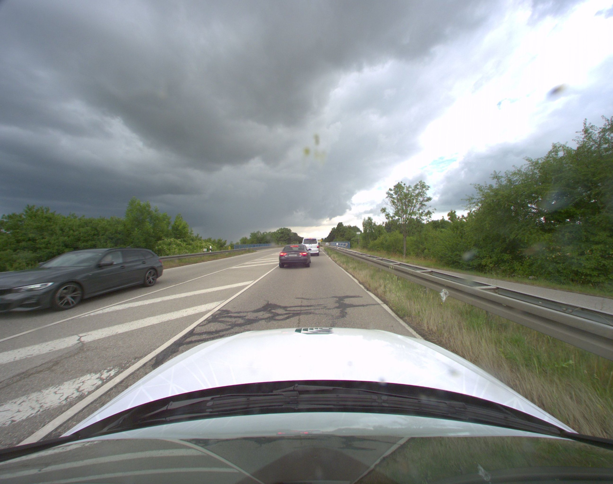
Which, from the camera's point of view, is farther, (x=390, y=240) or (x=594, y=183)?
(x=390, y=240)

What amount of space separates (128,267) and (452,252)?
13793 mm

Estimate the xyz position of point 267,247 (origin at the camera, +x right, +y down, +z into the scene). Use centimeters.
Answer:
(-960, 146, 5091)

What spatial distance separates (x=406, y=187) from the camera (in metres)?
17.6

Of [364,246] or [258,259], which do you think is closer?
[258,259]

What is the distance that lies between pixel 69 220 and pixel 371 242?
2747 cm

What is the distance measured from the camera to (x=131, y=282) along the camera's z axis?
7526 millimetres

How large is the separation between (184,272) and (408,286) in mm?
11546

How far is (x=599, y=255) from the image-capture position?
7.52 m

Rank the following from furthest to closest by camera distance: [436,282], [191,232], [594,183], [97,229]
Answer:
[191,232] > [97,229] > [594,183] > [436,282]

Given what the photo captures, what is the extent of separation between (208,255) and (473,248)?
68.2 feet

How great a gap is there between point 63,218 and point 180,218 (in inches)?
511

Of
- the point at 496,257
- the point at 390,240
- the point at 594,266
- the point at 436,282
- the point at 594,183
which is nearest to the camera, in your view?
the point at 436,282

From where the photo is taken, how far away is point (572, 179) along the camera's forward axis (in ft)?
21.3

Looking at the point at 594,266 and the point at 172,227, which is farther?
the point at 172,227

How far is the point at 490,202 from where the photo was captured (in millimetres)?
8264

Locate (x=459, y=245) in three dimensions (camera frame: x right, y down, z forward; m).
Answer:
(7.00, 0.21, 10.81)

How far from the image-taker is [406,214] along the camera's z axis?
61.8 feet

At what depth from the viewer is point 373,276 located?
8292 millimetres

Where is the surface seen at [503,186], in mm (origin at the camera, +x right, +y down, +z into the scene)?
(7045, -1953, 8391)

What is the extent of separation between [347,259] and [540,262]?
919 cm

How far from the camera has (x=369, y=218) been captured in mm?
33418

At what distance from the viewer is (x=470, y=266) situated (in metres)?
10.7
